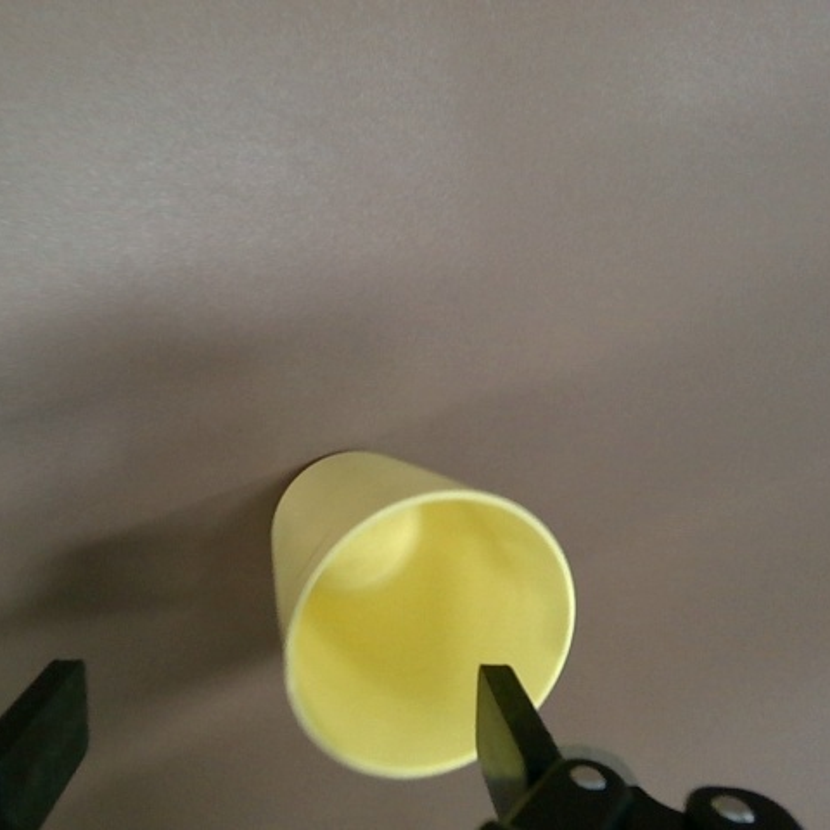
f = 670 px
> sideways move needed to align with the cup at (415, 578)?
Maybe 1.7 inches right.
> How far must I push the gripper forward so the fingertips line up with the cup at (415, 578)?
3.0 inches more.
